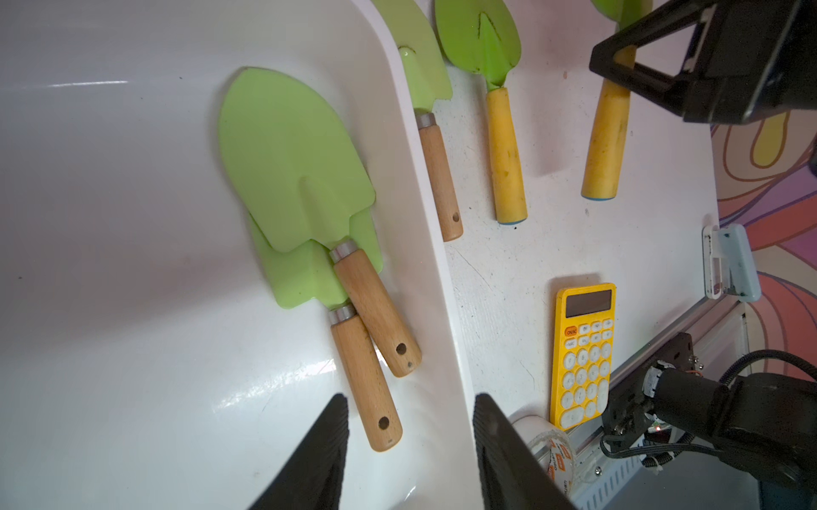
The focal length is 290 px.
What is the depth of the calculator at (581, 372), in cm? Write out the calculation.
True span ≈ 13.3 cm
Edges: (579, 423), (586, 286)
Apparent span = √((586 - 579)² + (423 - 286)²) = 137 px
Depth = focal length · true span / apparent span = 290 · 13.3 / 137 = 28.2 cm
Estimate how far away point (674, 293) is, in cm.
38.9
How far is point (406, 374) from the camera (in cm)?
17.7
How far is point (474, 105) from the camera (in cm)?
24.1
